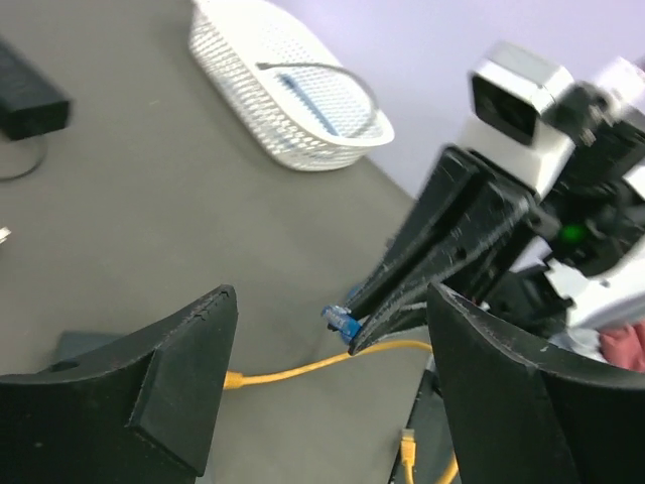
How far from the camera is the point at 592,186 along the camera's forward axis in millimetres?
253

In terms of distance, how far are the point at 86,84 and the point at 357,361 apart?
0.441m

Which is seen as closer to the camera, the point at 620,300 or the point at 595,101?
the point at 595,101

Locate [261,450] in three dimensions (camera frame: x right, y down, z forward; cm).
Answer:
(-5.3, 16.5, 31.1)

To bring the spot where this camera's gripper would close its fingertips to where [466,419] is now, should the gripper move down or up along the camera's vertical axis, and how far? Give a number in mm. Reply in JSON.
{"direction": "down", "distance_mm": 28}

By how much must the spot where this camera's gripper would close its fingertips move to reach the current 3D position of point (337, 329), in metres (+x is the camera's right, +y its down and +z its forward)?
(0.004, 0.031, 0.079)

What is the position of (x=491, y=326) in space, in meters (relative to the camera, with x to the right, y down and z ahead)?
(0.042, 0.021, 0.100)

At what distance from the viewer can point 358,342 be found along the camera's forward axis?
0.726 ft

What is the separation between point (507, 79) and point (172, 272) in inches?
12.17

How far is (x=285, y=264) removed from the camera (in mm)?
453

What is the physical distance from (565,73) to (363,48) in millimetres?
589

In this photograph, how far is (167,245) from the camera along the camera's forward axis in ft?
1.244

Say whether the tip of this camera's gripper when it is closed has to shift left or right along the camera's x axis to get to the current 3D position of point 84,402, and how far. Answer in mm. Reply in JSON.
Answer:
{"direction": "left", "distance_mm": 38}

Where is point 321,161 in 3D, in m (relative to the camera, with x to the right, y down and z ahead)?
(-0.008, -0.119, 0.581)

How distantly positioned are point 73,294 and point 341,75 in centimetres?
57.3

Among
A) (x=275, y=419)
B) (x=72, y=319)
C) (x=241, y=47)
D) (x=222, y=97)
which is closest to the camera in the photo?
(x=72, y=319)

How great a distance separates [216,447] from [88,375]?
0.872 feet

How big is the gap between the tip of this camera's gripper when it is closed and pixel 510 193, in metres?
0.122

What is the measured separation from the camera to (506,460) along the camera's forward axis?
0.080m

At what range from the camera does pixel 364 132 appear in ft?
2.208

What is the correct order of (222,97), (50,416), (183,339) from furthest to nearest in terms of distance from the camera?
(222,97)
(183,339)
(50,416)

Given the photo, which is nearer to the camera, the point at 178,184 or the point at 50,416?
the point at 50,416

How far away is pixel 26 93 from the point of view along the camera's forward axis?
348 mm

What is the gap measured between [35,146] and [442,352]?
1.347 feet

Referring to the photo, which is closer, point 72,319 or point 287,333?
point 72,319

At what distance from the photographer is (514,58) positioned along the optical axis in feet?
0.620

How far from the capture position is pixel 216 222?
433 mm
